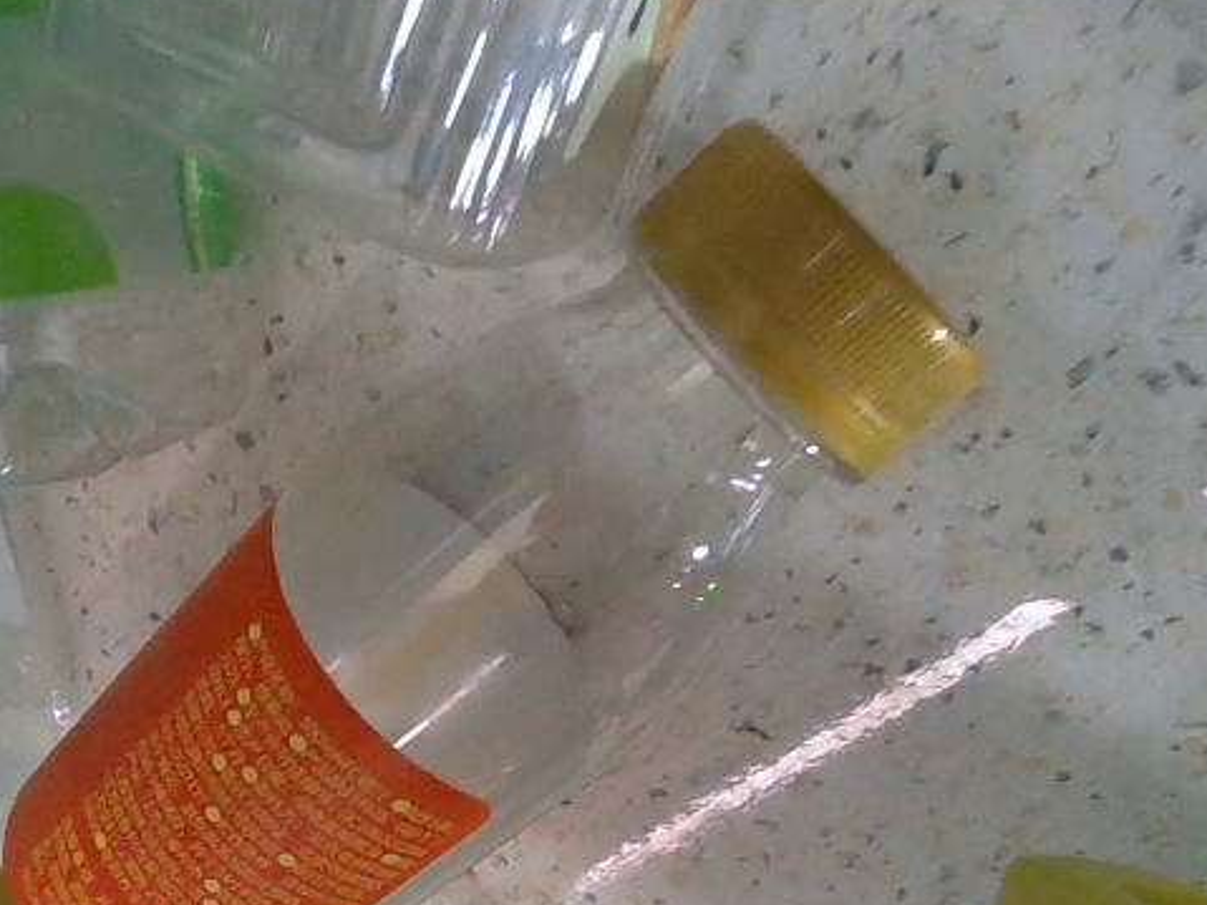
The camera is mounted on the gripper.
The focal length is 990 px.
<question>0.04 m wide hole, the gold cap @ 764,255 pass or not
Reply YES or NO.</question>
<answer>YES</answer>
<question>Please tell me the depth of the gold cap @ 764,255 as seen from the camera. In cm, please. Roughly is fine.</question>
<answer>9 cm</answer>
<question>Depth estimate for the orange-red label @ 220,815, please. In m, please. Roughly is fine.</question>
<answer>0.12 m</answer>
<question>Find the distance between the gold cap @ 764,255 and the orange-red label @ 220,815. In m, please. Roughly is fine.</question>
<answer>0.09 m</answer>
